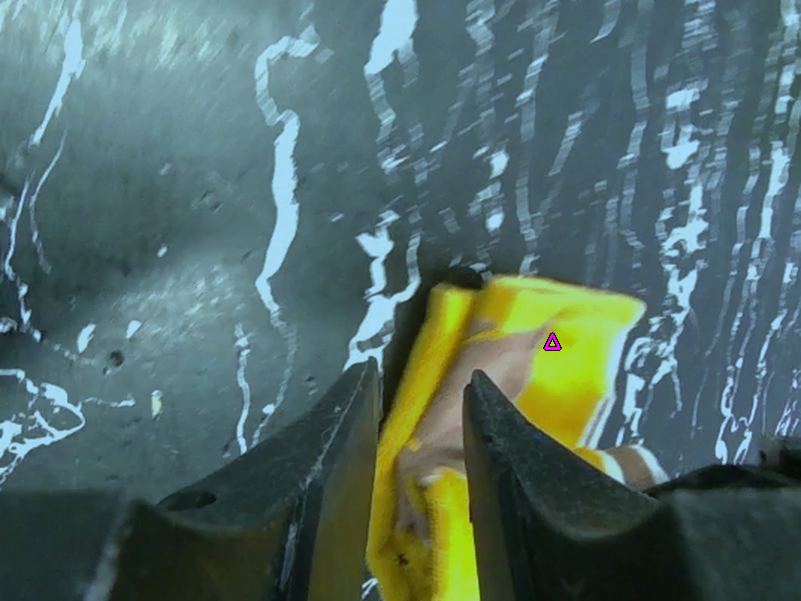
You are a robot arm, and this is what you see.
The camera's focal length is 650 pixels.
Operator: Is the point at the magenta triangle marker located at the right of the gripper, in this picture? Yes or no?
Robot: yes
